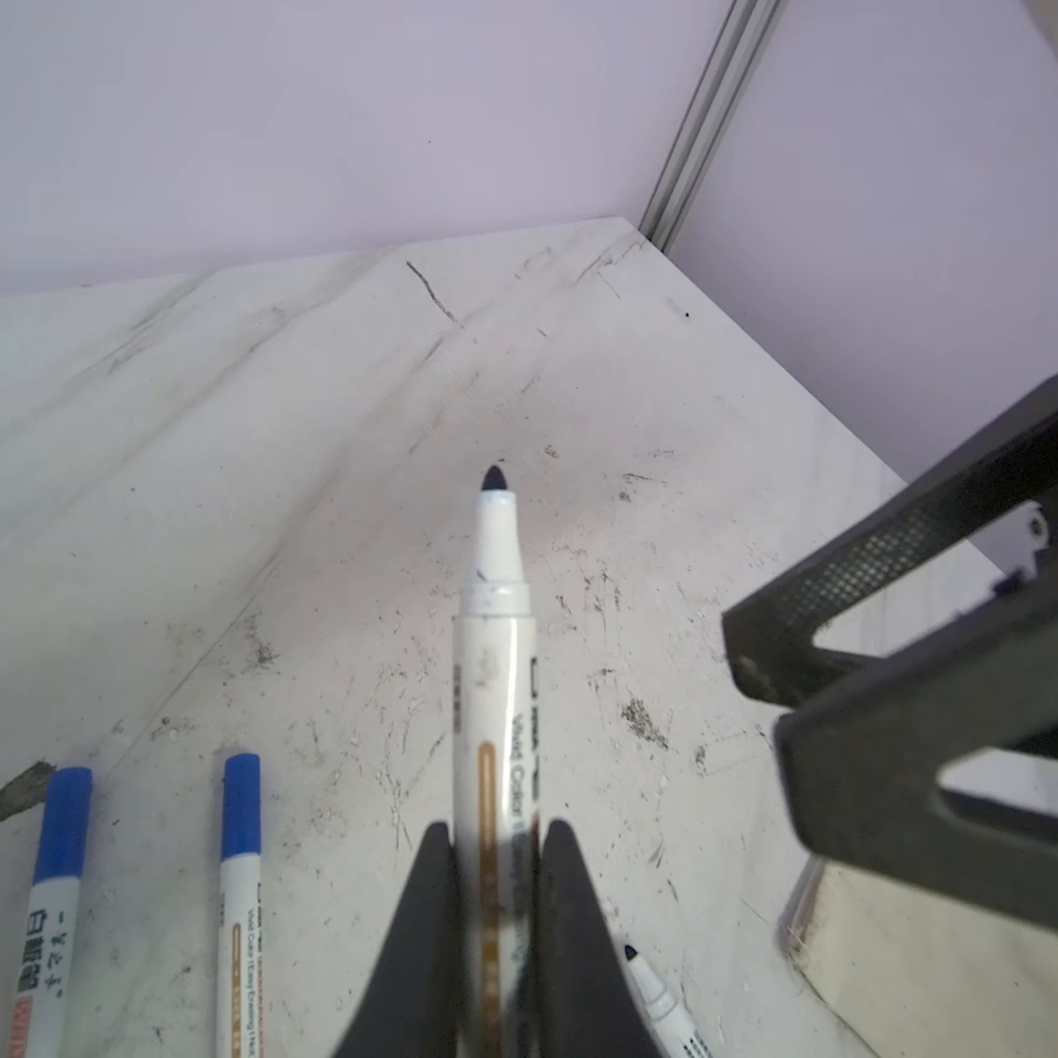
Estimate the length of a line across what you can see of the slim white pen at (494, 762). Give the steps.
True size ≈ 1.2 cm
Edge pixels: (454, 762), (537, 762)
Size in the image = 537 - 454 = 83 px
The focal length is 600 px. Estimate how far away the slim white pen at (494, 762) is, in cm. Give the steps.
Depth = focal length × true size / size in the image = 600 × 1.2 / 83 = 8.7 cm
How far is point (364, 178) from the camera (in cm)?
42.5
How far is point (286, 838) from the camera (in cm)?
23.3
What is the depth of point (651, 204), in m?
0.633
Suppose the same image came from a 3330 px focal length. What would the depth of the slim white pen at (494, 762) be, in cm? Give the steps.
Depth = focal length × true size / size in the image = 3330 × 1.2 / 83 = 48.1 cm
